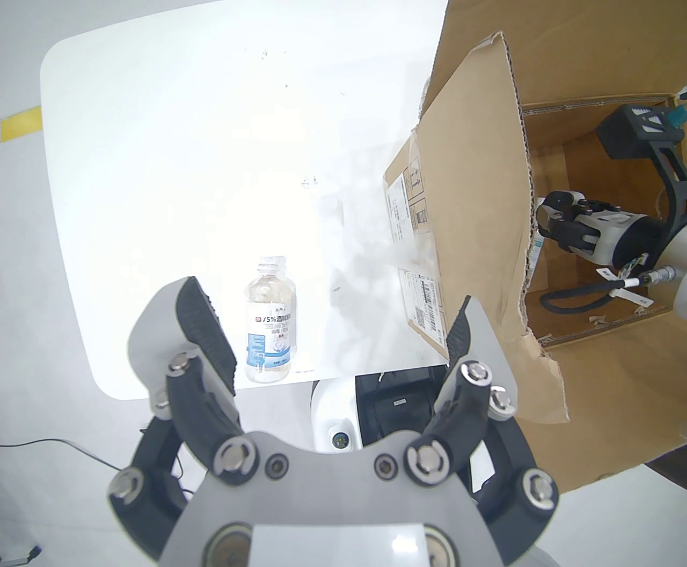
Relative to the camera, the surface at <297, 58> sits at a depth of 35.9 centimetres.
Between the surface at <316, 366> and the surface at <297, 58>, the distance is 47.1 centimetres.
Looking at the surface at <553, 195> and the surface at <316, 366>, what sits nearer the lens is the surface at <553, 195>.
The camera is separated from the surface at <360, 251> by 40.2 centimetres.
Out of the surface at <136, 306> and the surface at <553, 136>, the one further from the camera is the surface at <136, 306>.
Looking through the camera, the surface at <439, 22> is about 35.4 centimetres away.
